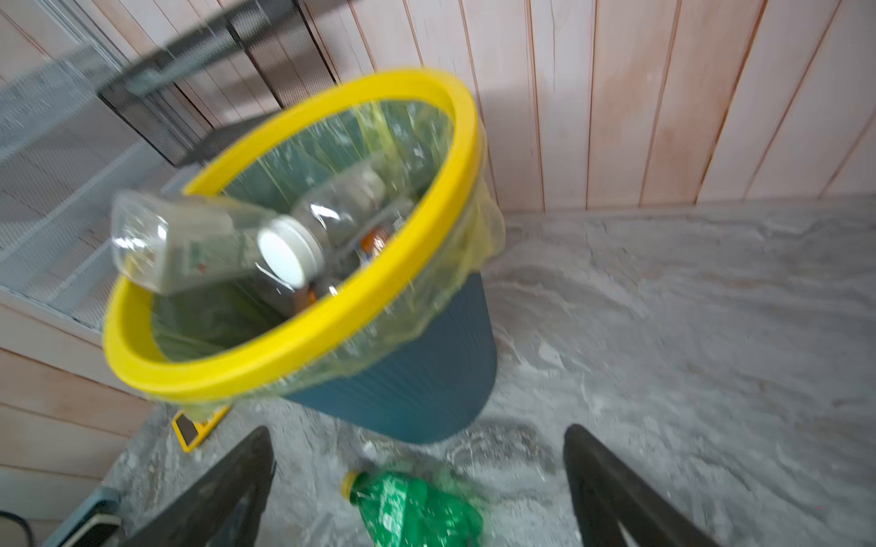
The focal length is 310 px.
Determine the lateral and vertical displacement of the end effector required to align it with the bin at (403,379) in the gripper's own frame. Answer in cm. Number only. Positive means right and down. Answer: (-0.7, 7.1)
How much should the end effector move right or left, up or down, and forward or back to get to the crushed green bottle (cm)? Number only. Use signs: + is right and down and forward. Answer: (0.3, 24.4, 10.4)
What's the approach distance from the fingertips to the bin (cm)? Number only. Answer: 9.5
